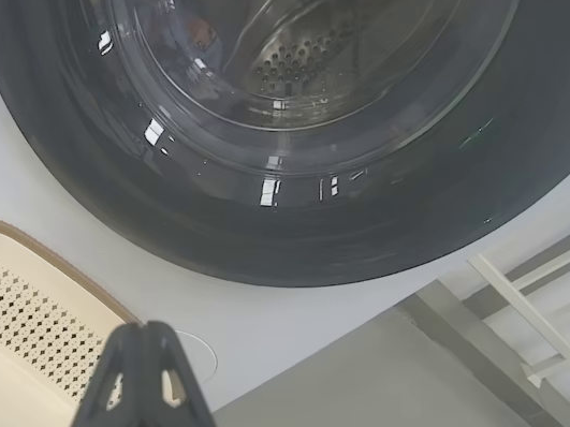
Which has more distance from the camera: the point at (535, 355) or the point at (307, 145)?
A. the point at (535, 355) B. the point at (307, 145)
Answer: A.
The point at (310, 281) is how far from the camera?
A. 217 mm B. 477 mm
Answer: B.
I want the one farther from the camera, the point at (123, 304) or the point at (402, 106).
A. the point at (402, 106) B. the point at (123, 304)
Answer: B.
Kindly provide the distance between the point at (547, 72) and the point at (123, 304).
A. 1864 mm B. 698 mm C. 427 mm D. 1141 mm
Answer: C.
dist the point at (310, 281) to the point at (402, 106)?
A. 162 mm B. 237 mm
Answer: A.
